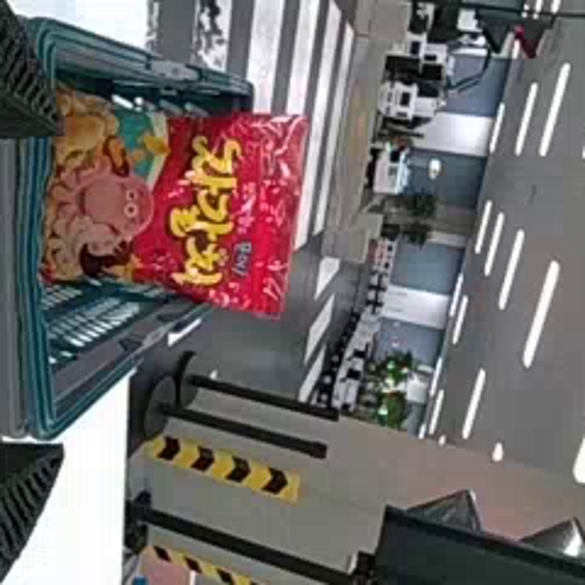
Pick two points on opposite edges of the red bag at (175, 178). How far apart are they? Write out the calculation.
True size ≈ 14.2 cm
Endpoints: (163, 284), (183, 117)
Apparent size = sqrt((183 - 163)^2 + (284 - 117)^2) = 168 px
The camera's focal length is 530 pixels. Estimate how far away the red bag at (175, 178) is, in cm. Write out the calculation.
Distance = focal length * true size / apparent size = 530 * 14.2 / 168 = 44.8 cm
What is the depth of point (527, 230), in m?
7.59
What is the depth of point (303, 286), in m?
6.01
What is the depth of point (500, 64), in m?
12.52
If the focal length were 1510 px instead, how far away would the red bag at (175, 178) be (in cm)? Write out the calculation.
Distance = focal length * true size / apparent size = 1510 * 14.2 / 168 = 127.6 cm
